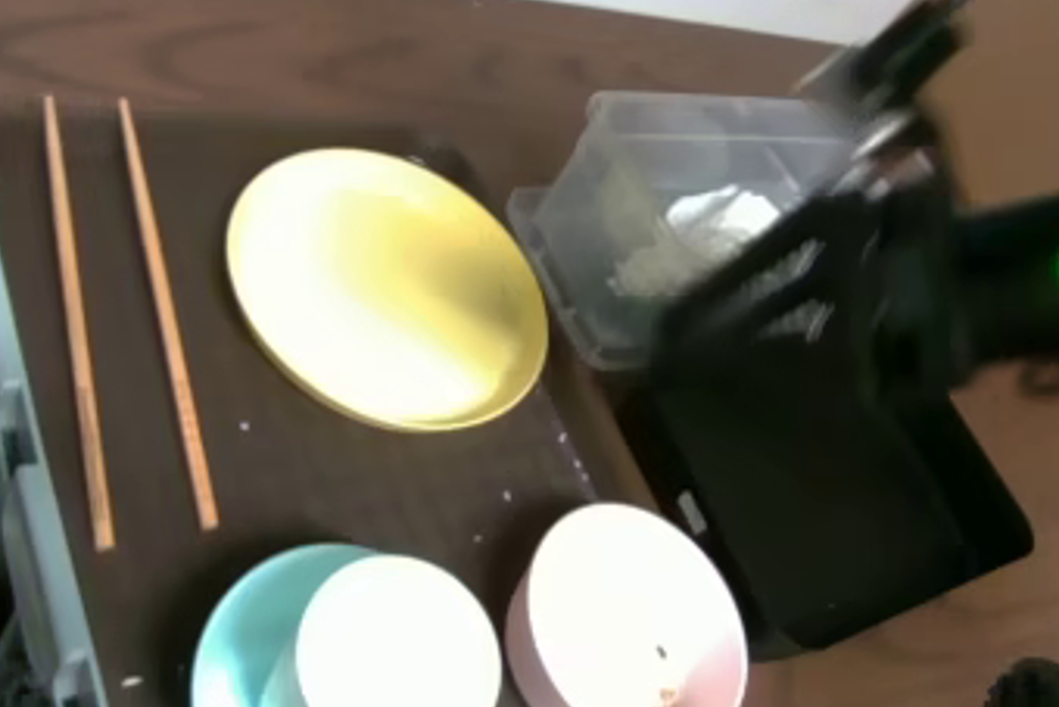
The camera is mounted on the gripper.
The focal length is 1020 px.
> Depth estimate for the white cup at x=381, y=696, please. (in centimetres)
~34.4 cm
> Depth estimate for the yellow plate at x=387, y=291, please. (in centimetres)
~56.0 cm
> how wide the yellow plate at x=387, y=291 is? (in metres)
~0.181 m
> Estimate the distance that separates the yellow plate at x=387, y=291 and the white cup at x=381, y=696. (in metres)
~0.265 m
